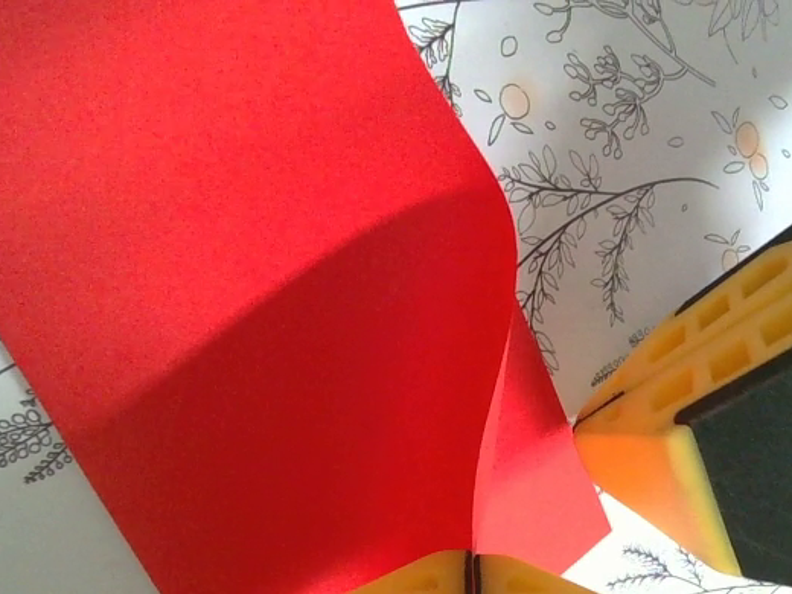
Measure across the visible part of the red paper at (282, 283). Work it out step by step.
Physical span ≈ 10.4 cm
Opposite edges: (21, 364), (508, 213)
Span in the image = √((508 - 21)² + (364 - 213)²) = 510 px
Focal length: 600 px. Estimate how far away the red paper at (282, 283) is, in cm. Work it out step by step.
Depth = focal length × physical span / span in the image = 600 × 10.4 / 510 = 12.2 cm
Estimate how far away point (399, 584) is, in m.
0.080
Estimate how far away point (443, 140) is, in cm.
13.8
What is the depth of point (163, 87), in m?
0.109
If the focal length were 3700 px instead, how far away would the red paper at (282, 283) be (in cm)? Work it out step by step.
Depth = focal length × physical span / span in the image = 3700 × 10.4 / 510 = 75.5 cm
